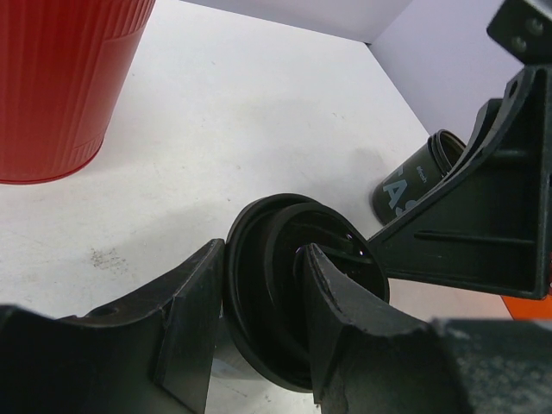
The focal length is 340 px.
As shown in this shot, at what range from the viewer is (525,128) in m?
0.144

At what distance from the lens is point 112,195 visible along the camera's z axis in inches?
8.20

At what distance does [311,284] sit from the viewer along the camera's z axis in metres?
0.104

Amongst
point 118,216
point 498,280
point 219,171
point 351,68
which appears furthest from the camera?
point 351,68

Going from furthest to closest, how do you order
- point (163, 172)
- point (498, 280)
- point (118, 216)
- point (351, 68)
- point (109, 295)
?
point (351, 68) > point (163, 172) > point (118, 216) > point (109, 295) > point (498, 280)

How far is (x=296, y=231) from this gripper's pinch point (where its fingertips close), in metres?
0.017

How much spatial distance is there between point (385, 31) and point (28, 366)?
33.20 inches

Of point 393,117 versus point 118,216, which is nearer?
point 118,216

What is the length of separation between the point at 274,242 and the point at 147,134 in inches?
6.07

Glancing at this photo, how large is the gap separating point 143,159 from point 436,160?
266 millimetres

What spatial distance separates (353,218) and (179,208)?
0.184 m

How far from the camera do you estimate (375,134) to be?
1.507ft

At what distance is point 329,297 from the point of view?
0.087 m

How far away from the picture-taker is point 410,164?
1.167 ft

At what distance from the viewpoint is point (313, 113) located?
388mm

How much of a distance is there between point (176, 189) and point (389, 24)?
0.686 metres

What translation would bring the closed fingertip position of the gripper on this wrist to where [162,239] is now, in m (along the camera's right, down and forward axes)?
(-0.066, 0.001, 0.066)

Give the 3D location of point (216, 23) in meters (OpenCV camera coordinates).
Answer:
(-0.059, -0.194, 0.350)

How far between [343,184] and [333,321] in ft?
1.007

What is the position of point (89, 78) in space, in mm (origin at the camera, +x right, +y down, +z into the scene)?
(-87, -62, 157)

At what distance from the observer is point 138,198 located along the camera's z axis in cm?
21.8

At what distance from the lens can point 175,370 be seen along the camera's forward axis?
77 millimetres

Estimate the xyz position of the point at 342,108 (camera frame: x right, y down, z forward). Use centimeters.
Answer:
(8.8, -13.2, 43.6)

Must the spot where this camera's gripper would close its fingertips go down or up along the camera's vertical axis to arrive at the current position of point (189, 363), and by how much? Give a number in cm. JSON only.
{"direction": "down", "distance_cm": 2.3}

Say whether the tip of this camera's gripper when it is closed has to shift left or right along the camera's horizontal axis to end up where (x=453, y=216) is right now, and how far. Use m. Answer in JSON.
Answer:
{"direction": "right", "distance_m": 0.089}

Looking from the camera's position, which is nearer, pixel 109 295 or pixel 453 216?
pixel 453 216

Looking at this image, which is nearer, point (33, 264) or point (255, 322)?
point (255, 322)
